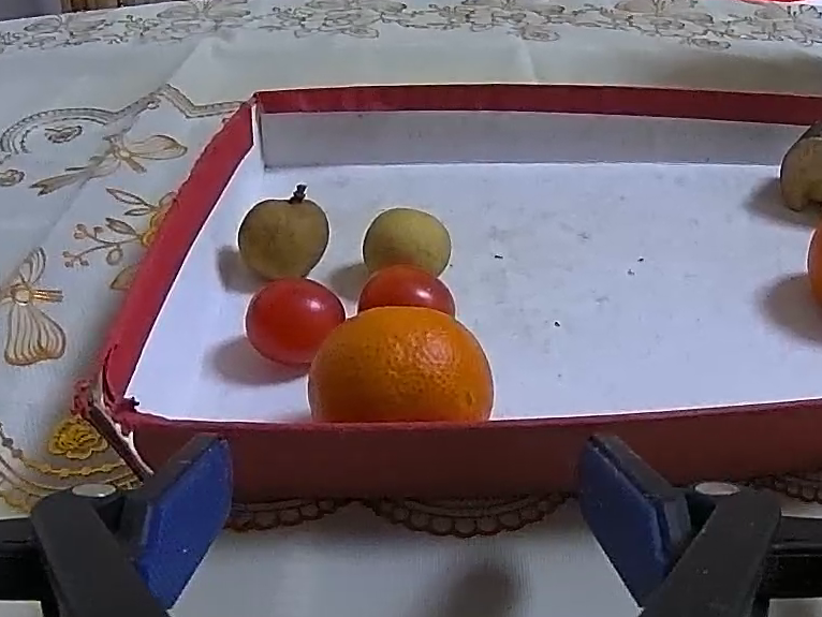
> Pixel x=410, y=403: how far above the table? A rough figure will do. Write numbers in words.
three centimetres
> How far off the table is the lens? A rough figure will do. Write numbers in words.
fifteen centimetres
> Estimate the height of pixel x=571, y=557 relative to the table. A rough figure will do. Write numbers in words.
zero centimetres
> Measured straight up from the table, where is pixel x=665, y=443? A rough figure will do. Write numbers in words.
two centimetres
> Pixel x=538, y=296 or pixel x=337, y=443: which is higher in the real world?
pixel x=337, y=443
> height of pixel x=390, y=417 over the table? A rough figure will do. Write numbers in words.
three centimetres
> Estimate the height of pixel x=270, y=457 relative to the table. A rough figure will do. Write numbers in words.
two centimetres
